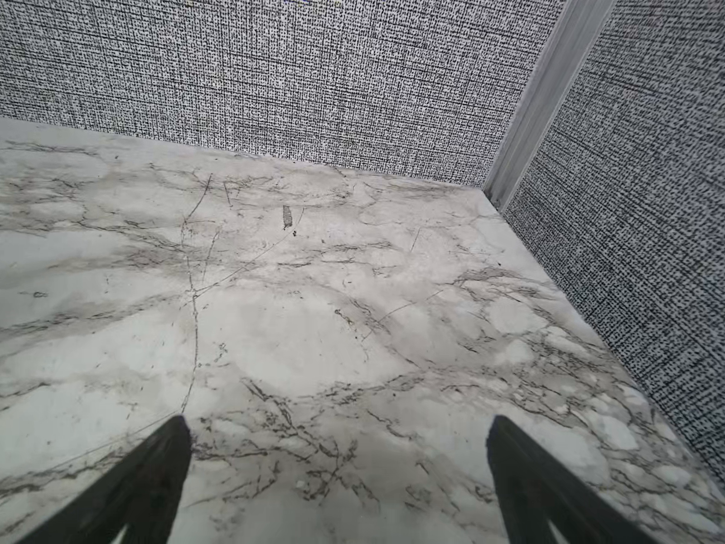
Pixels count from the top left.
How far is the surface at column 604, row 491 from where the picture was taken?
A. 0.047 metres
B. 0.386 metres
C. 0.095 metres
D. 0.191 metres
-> D. 0.191 metres
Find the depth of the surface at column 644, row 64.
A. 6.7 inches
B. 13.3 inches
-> B. 13.3 inches
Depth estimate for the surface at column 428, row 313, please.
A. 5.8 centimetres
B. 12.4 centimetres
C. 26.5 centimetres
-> C. 26.5 centimetres
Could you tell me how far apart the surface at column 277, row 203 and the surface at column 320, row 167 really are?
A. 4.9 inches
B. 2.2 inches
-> A. 4.9 inches
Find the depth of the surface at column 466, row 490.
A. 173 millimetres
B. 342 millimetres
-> A. 173 millimetres
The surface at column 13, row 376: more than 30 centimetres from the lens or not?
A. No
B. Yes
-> A. No
